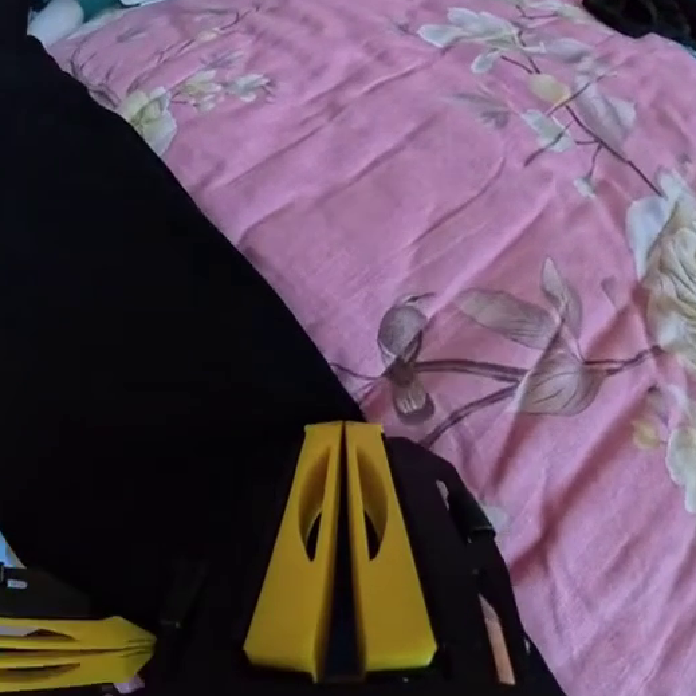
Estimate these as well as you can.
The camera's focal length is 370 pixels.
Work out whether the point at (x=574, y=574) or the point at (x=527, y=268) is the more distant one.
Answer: the point at (x=527, y=268)
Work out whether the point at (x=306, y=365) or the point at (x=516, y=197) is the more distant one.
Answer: the point at (x=516, y=197)
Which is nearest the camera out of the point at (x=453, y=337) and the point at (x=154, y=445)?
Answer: the point at (x=154, y=445)
